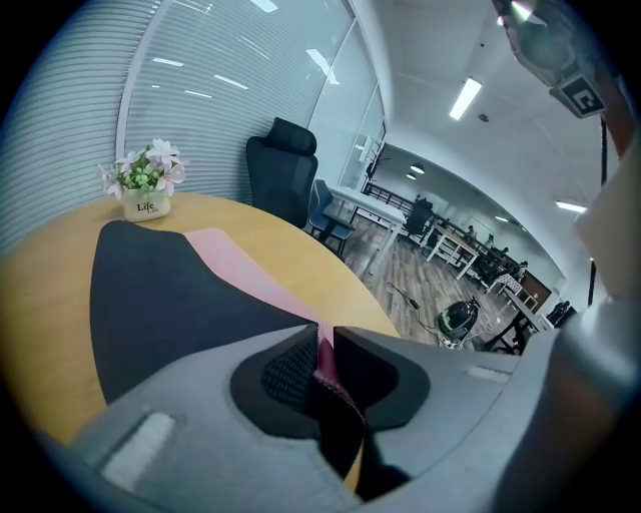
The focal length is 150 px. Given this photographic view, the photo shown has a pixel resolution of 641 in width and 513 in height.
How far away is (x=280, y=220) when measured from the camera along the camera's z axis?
47.1cm

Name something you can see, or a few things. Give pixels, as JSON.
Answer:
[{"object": "flower pot", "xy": [146, 189]}]

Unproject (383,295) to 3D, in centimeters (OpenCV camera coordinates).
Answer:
(68.9, 47.9, 162.1)

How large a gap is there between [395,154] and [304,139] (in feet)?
13.095

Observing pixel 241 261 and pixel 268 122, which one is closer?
pixel 241 261

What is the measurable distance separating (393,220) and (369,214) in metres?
2.874

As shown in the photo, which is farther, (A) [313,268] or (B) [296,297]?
(A) [313,268]

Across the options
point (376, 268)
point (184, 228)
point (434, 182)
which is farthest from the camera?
point (434, 182)

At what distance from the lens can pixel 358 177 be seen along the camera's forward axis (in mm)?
2817

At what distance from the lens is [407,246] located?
335.6cm

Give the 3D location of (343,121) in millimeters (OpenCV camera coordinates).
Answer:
(219, -1412, 1314)

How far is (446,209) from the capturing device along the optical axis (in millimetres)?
3501

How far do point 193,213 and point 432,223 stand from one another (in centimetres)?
469.3

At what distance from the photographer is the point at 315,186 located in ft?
4.447

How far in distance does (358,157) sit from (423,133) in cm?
237.8

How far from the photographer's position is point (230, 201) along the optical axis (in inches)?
19.00

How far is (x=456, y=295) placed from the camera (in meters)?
2.173

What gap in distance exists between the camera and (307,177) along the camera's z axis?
102.9 cm
